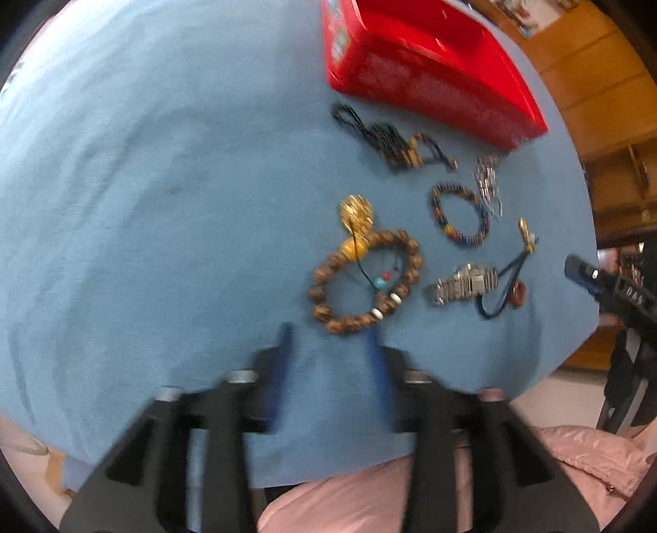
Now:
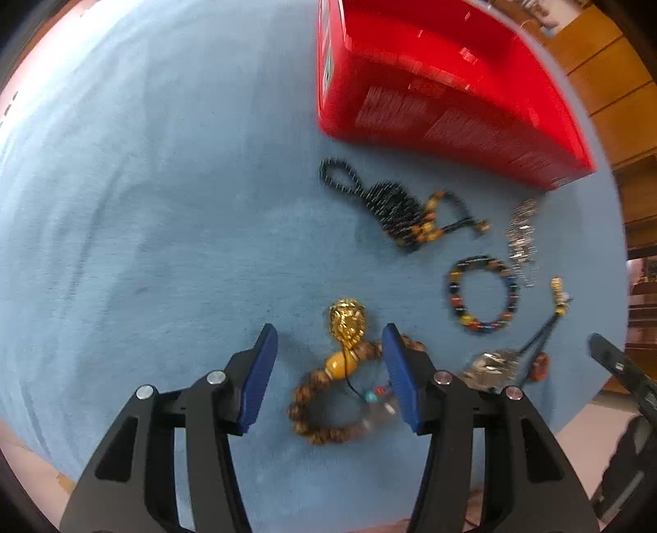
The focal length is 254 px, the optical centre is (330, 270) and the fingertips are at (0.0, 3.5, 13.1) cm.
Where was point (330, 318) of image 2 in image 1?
[341, 211]
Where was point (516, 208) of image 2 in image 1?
[482, 157]
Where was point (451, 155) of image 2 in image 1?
[428, 110]
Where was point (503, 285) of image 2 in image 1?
[475, 211]
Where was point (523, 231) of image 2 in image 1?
[488, 175]
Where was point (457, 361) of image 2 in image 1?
[445, 264]
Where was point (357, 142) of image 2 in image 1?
[357, 94]
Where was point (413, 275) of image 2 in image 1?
[403, 189]
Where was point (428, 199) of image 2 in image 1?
[412, 139]
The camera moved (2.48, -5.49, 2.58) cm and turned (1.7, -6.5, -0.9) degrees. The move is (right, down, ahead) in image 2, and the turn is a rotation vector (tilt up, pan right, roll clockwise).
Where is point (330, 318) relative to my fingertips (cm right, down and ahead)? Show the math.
Same point in image 1: (341, 211)
Lens distortion: small
Without the rotation = (341, 211) rotated by (-1.7, 6.5, 0.9) degrees = (371, 219)
Shift in y = 219 − 318 = -99 px
Pixels from centre = 219 − 270 = -51 px
Depth = (focal length × move down − pixels from centre × move ahead) ÷ shift = (254 × (-5.49) − (-51) × 2.58) ÷ (-99) = (-1394.46 − (-131.58)) ÷ (-99) = -1262.88 ÷ (-99) = 12.8 cm
Right of the camera = (x − centre x) × depth ÷ focal length = (330 − 330) × 12.8 ÷ 254 = 0.0 cm
Down from the camera = (y − centre y) × depth ÷ focal length = (318 − 270) × 12.8 ÷ 254 = 2.4 cm
Offset = (right, down, depth) − fingertips = (0.0, 2.4, 12.8) − (0.0, 3.5, 13.1) = (0.0, -1.1, -0.3) cm
Would closing now pinch that exact spot? maybe
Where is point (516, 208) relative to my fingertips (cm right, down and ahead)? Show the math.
Same point in image 1: (482, 157)
Lens distortion: too large to triangulate
Estimated depth ≈ 16.3 cm
Right of the camera ≈ 15.3 cm
Down from the camera ≈ -5.1 cm
Offset = (right, down, depth) − fingertips = (15.3, -5.1, 16.3) − (0.0, 3.5, 13.1) = (15.3, -8.6, 3.2) cm
Would closing now pinch that exact spot? no
